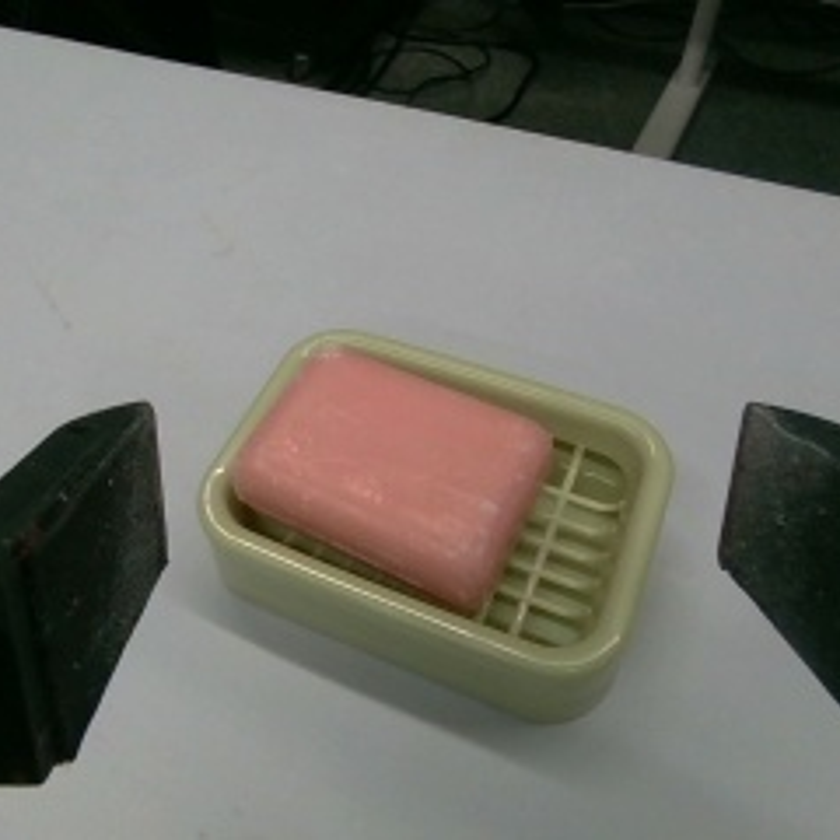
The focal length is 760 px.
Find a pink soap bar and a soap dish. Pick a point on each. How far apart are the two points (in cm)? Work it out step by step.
Pink soap bar: pixel (390, 463), depth ≈ 20.0 cm
Soap dish: pixel (523, 656), depth ≈ 18.1 cm
Offset across the image ≈ 5.5 cm
Depth offset = 20.0 - 18.1 = 1.9 cm
Straight-line distance = √(offset across the image² + depth offset²) = √(5.5² + 1.9²) = 5.8 cm
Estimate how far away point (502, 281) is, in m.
0.300
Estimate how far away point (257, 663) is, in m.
0.217
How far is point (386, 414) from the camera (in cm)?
20.8
